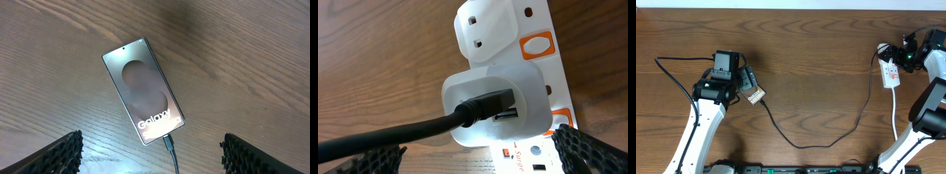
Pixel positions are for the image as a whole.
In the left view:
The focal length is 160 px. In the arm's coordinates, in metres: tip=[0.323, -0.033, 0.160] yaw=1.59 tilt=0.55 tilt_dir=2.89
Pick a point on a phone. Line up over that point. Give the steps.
Phone: at (143, 89)
Spot straight below the gripper: (139, 114)
Error right in the picture ≈ 0.005 m
Error up in the picture ≈ 0.041 m
Picture right, in the arm's axes = (cos(yaw), sin(yaw)) = (cos(1.59), sin(1.59)) = (-0.019, 1.000)
Picture up, in the arm's axes = (-sin(yaw), cos(yaw)) = (-1.000, -0.019)
Move = error right × picture right + error up × picture up = 0.005 × (-0.019, 1.000) + 0.041 × (-1.000, -0.019) = (-0.041, 0.004) m
Target = tip + move = (0.323, -0.033) + (-0.041, 0.004) = (0.282, -0.029) m
Distance to move = √((-0.041)² + 0.004²) = 0.041 m
Lined up already (within 0.02 m)? 0.041 ≥ 0.02, so no
